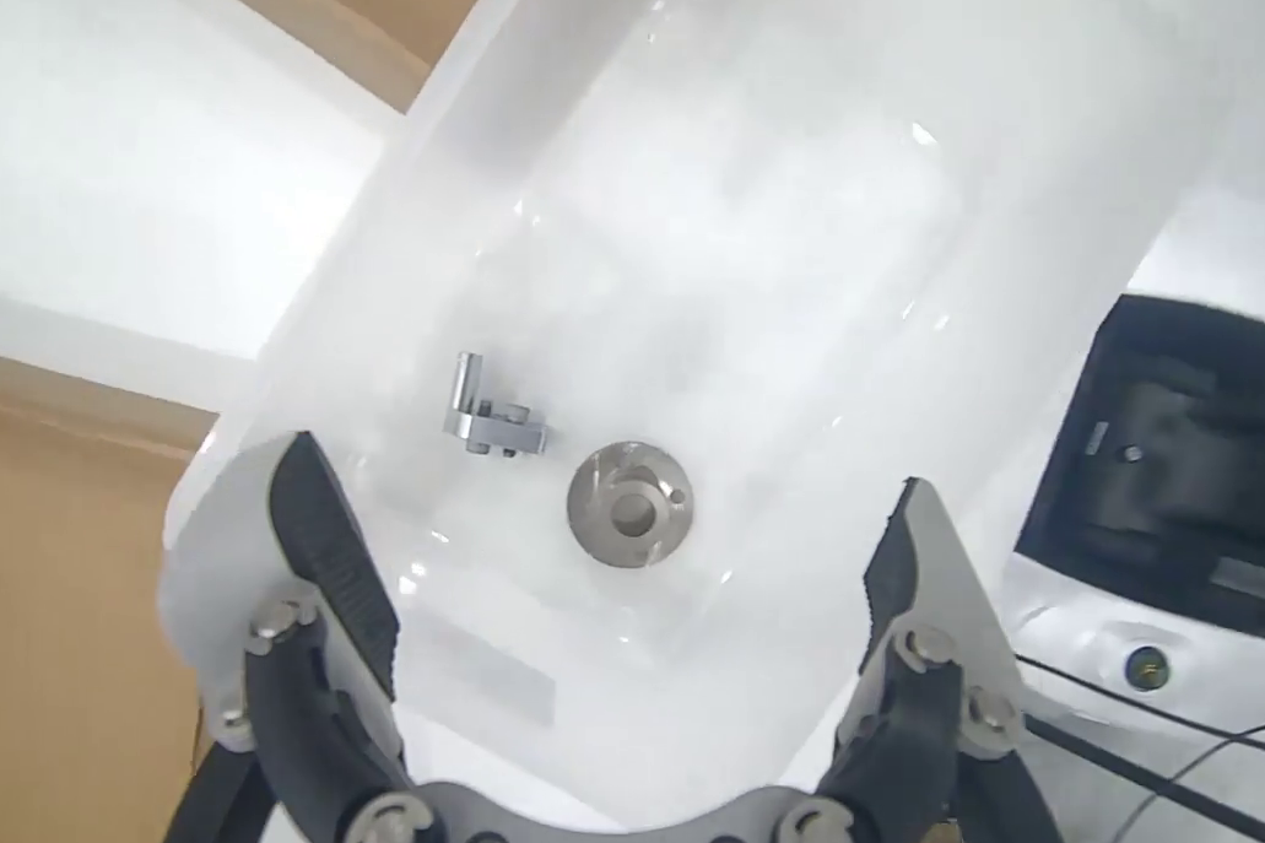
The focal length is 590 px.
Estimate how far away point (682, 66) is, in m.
0.24
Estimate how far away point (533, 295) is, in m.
0.25
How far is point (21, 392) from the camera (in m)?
0.24
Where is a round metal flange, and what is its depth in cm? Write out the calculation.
Location: (630, 498)
Edge pixels: (567, 504), (692, 504)
Size in the image = 692 - 567 = 125 px
Real size ~ 5.6 cm
Depth = focal length * real size / size in the image = 590 * 5.6 / 125 = 26.4 cm
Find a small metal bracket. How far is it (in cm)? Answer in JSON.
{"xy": [487, 426], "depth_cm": 23.6}
